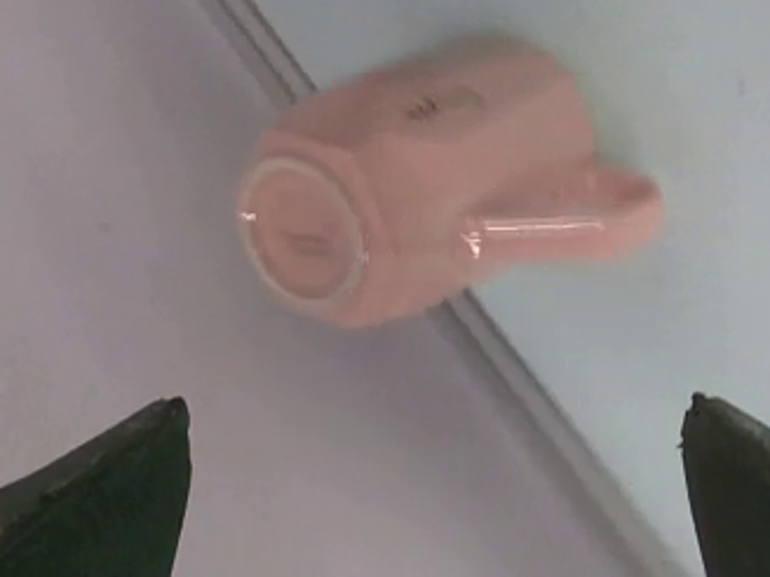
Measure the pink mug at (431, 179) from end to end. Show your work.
Physical span ≈ 12.4 cm
Endpoints: (242, 234), (591, 133)
Apparent span = √((591 - 242)² + (234 - 133)²) = 363 px
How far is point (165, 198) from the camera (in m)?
0.39
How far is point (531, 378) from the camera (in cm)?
38.9
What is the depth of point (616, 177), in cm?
31.0
